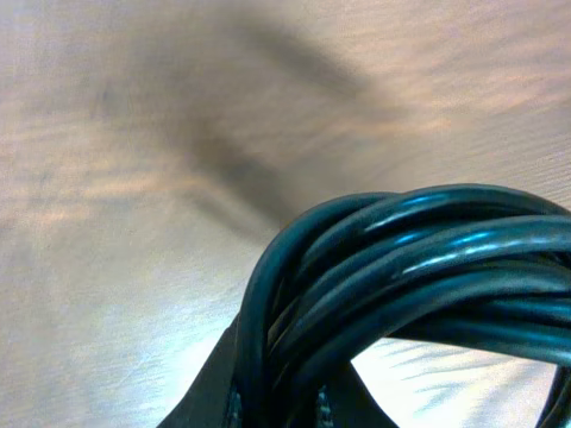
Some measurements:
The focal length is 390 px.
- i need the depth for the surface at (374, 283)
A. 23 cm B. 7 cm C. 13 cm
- B.
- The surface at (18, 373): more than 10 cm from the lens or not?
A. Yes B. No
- A.
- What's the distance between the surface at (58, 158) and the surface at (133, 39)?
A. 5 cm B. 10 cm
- B.
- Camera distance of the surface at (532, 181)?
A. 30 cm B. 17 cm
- A.
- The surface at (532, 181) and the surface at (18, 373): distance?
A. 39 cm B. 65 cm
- A.
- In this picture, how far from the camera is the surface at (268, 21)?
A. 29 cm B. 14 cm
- A.
